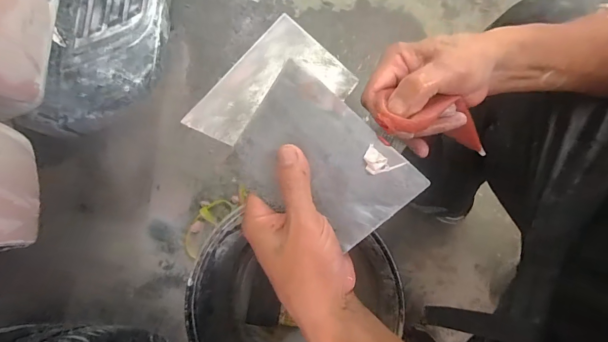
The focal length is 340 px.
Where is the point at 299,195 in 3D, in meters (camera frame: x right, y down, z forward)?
(-0.003, 0.017, 0.234)

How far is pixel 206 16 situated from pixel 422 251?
2.755 ft

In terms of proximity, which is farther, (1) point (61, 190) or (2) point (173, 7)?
(2) point (173, 7)

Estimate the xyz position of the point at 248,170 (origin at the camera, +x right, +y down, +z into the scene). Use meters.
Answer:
(-0.042, -0.001, 0.257)

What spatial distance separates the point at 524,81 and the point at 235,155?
0.888 feet

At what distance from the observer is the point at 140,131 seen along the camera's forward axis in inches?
35.71

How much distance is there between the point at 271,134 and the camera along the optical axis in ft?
0.841

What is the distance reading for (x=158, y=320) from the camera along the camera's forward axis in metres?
0.764

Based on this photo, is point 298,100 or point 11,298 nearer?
point 298,100

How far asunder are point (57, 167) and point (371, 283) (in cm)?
79.8

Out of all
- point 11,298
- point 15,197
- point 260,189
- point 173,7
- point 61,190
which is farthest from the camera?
point 173,7

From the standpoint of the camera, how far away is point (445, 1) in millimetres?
927

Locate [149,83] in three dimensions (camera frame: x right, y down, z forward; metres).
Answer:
(-0.228, -0.128, 0.502)

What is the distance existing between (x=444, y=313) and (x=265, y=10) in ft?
2.838

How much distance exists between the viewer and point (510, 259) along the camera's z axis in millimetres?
725

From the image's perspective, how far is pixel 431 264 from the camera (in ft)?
2.469

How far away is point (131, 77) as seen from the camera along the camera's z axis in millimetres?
483

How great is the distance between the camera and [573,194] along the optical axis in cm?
36.7

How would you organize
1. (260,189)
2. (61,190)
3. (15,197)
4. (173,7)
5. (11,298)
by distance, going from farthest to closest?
1. (173,7)
2. (61,190)
3. (11,298)
4. (15,197)
5. (260,189)

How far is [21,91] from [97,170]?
0.632m

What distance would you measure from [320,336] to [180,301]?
0.658m

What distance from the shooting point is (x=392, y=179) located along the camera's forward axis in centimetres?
26.3

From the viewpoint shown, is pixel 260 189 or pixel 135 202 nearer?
pixel 260 189
